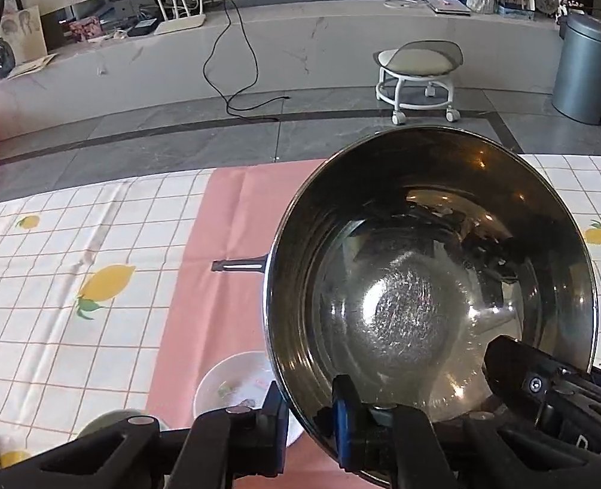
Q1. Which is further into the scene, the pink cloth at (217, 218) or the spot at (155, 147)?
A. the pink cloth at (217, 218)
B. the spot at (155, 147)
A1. B

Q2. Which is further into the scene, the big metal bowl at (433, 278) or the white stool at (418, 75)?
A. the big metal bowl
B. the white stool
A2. B

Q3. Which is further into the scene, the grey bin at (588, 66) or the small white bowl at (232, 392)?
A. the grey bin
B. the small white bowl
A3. A

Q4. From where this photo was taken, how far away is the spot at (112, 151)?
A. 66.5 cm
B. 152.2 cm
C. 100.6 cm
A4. B

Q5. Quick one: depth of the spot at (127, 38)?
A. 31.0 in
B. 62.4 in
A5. B

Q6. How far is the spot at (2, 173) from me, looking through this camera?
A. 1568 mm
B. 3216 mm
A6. A

